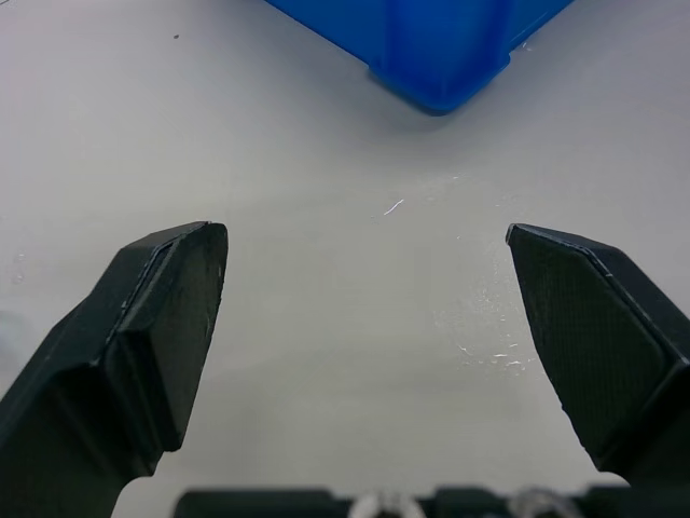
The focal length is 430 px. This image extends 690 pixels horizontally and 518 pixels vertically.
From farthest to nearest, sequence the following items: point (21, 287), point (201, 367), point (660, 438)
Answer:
point (21, 287) → point (201, 367) → point (660, 438)

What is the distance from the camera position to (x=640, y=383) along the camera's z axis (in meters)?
0.06

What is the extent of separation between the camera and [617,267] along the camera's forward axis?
6.7 cm

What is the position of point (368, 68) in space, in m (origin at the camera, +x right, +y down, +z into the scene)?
(0.012, -0.095, 0.213)

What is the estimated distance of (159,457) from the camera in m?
0.07

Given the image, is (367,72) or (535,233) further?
(367,72)

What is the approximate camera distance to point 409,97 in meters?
0.20

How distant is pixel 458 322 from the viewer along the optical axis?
0.14 m

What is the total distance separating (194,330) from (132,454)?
0.070ft

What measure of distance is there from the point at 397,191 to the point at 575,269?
10.5 cm

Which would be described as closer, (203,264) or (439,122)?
(203,264)

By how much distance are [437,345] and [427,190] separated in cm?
6.7

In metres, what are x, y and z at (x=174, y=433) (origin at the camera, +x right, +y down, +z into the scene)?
(-0.028, 0.029, 0.069)

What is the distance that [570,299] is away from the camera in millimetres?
73

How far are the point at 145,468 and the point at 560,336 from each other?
7.4 cm

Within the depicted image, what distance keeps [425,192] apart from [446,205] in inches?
0.41

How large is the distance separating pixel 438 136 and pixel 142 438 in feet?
0.53

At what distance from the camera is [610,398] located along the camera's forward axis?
66mm

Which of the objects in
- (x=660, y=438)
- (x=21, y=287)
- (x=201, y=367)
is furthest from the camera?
(x=21, y=287)

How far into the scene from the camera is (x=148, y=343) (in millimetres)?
59

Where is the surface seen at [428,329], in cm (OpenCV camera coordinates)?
(2.7, 2.3, 13.6)

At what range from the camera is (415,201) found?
168mm
